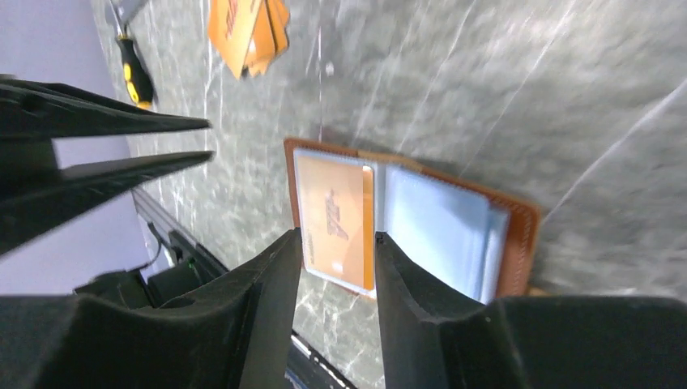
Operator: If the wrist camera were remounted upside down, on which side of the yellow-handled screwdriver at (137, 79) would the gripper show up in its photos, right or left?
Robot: left
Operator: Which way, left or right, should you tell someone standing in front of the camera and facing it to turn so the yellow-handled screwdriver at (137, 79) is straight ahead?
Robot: right
